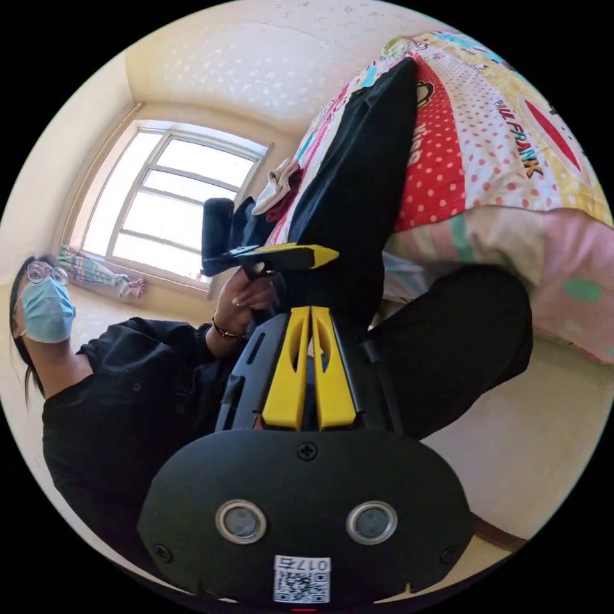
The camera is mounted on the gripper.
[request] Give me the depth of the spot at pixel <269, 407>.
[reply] 0.06 metres
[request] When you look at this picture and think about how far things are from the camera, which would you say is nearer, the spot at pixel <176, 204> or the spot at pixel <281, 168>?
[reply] The spot at pixel <281, 168>
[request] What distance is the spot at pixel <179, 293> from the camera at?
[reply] 1.66 metres
